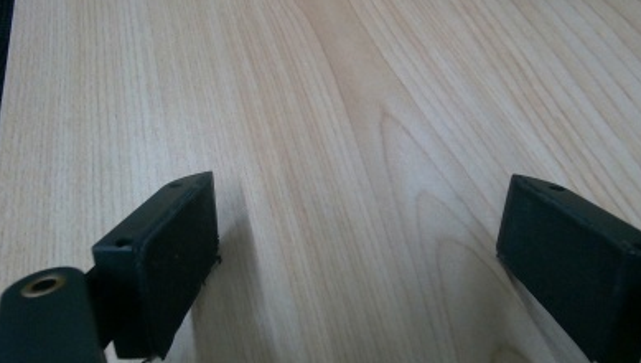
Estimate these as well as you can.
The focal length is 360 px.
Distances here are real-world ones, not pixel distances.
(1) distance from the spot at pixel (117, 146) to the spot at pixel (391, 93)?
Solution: 9.6 centimeters.
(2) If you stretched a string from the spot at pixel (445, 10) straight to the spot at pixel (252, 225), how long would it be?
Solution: 11.9 centimeters.
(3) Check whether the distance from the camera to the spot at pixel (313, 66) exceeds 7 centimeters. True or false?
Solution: True.
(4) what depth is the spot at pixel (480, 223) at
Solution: 10.6 centimeters.
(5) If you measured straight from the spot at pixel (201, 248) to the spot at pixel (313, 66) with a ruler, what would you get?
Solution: 8.3 centimeters.
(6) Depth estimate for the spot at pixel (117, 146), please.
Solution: 12.1 centimeters.
